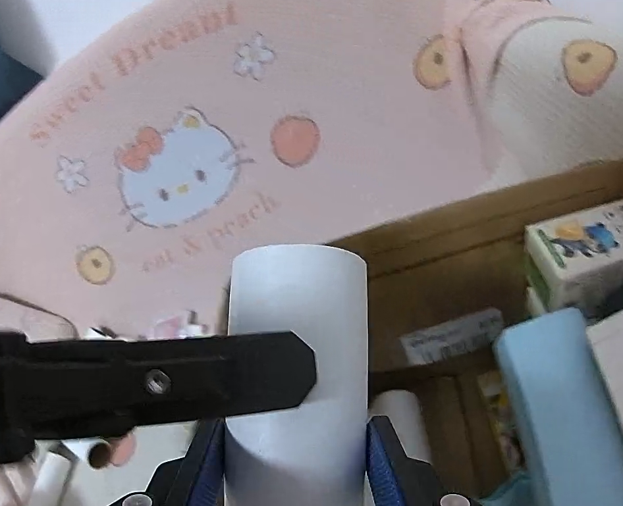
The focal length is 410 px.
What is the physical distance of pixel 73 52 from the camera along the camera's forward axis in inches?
19.17

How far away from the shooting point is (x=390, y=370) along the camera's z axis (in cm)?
30.6

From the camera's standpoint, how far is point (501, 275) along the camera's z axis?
0.244 metres

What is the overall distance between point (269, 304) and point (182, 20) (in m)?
0.477

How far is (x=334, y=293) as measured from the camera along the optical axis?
0.352 ft

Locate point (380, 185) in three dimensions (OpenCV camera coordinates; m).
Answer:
(0.088, -0.088, 0.513)

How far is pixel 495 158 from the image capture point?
17.41 inches

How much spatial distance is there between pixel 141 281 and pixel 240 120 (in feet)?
0.916

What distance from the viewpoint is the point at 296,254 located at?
0.108 meters

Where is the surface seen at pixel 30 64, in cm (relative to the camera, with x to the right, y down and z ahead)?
(-43.4, -32.8, 48.3)

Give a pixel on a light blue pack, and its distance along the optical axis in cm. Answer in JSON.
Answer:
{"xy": [567, 422], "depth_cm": 15.3}

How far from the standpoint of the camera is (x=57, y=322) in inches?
23.71

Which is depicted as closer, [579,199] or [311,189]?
[579,199]

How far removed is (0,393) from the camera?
49 mm

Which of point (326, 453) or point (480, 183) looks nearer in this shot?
point (326, 453)

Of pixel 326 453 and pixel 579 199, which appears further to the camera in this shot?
pixel 579 199

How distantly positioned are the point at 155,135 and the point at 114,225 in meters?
0.149

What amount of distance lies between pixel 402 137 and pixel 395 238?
295 millimetres
